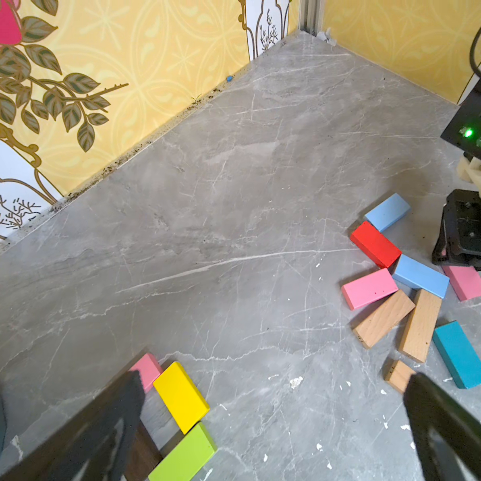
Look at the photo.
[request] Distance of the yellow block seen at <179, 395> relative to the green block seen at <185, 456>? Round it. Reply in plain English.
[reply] They're about 5 cm apart.
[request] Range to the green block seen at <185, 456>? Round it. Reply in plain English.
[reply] Estimated at 26 cm.
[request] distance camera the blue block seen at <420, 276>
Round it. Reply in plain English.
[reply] Approximately 33 cm.
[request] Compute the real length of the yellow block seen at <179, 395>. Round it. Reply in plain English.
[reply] I'd guess 6 cm.
